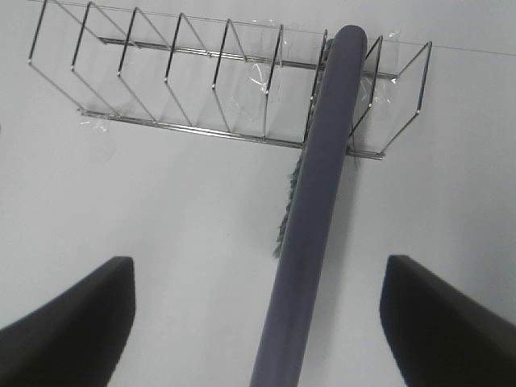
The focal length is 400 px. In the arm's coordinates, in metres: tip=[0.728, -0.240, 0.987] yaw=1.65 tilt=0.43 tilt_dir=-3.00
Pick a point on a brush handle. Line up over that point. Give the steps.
Brush handle: at (280, 355)
Where the gripper would land: (258, 230)
Gap right in the picture ≈ 0.013 m
Gap up in the picture ≈ -0.066 m
Picture right, in the arm's axes = (cos(yaw), sin(yaw)) = (cos(1.65), sin(1.65)) = (-0.079, 0.997)
Picture up, in the arm's axes = (-sin(yaw), cos(yaw)) = (-0.997, -0.079)
Move = gap right × picture right + gap up × picture up = 0.013 × (-0.079, 0.997) + (-0.066) × (-0.997, -0.079) = (0.065, 0.018) m
New position = tip + move = (0.728, -0.240) + (0.065, 0.018) = (0.793, -0.222) m
Length of the move = √(0.065² + 0.018²) = 0.067 m
Lined up already (within 0.02 m)? 0.067 ≥ 0.02, so no
